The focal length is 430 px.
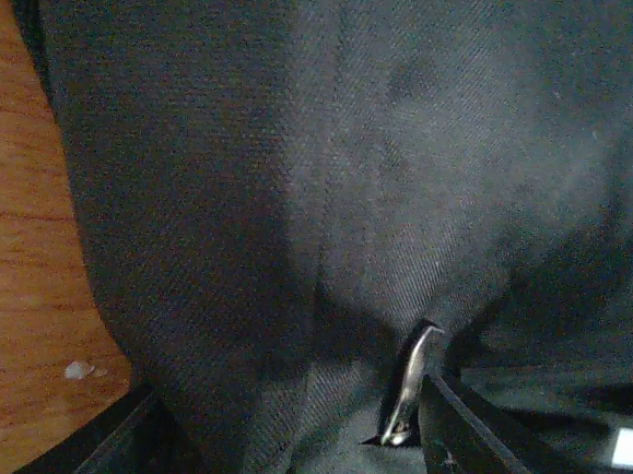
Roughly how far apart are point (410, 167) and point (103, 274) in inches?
2.76

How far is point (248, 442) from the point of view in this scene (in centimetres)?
8.2

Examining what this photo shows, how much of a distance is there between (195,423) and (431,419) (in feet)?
0.14

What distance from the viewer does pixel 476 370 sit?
0.12 meters

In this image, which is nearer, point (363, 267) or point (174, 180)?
point (174, 180)

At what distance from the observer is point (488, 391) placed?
11.8 cm

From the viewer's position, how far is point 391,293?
0.10 meters

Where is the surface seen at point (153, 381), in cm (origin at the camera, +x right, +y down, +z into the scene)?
(-3.1, 2.8, 8.0)

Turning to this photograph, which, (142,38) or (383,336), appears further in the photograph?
(383,336)

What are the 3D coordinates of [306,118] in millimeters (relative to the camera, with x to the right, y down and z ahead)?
(-2, -21, 76)

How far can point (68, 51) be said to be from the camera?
2.80 inches

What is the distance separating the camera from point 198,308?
0.255ft

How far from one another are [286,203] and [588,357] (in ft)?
0.28

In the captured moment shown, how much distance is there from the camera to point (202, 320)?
78 mm

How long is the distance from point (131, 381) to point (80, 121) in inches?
2.21

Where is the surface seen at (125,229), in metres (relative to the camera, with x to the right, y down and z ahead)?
(-0.034, -0.001, 0.075)

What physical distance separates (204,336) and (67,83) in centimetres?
5.1

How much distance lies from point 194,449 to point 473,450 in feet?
0.17

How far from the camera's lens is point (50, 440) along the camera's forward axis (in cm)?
8.5

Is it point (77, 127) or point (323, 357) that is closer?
point (77, 127)

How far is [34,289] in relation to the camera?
0.08 metres
